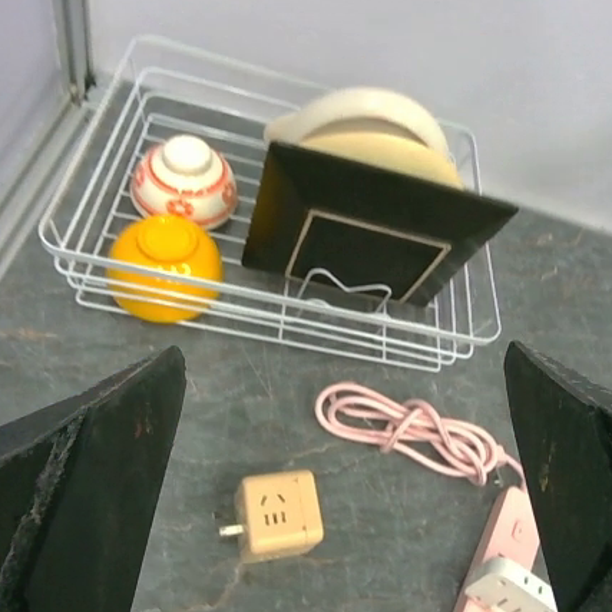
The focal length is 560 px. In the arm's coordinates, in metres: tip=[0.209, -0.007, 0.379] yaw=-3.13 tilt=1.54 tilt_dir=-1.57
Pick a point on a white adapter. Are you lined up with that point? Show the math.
White adapter: at (503, 588)
Spot straight below the gripper: (207, 594)
Error right in the image ≈ 0.216 m
Error up in the image ≈ 0.002 m
Image right, in the arm's axes = (cos(yaw), sin(yaw)) = (cos(-3.13), sin(-3.13)) = (-1.000, -0.012)
Image up, in the arm's axes = (-sin(yaw), cos(yaw)) = (0.012, -1.000)
Move = error right × image right + error up × image up = 0.216 × (-1.000, -0.012) + 0.002 × (0.012, -1.000) = (-0.216, -0.005) m
Target = tip + move = (0.209, -0.007) + (-0.216, -0.005) = (-0.007, -0.012) m
Length of the move = √((-0.216)² + (-0.005)²) = 0.216 m
Lined up (within 0.02 m)? 0.216 ≥ 0.02, so no
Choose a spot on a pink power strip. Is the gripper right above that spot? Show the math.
Pink power strip: at (509, 535)
Spot straight below the gripper: (207, 594)
Error right in the image ≈ 0.255 m
Error up in the image ≈ 0.054 m
Image right, in the arm's axes = (cos(yaw), sin(yaw)) = (cos(-3.13), sin(-3.13)) = (-1.000, -0.012)
Image up, in the arm's axes = (-sin(yaw), cos(yaw)) = (0.012, -1.000)
Move = error right × image right + error up × image up = 0.255 × (-1.000, -0.012) + 0.054 × (0.012, -1.000) = (-0.254, -0.057) m
Target = tip + move = (0.209, -0.007) + (-0.254, -0.057) = (-0.045, -0.064) m
Length of the move = √((-0.254)² + (-0.057)²) = 0.260 m
Lined up (within 0.02 m)? 0.260 ≥ 0.02, so no
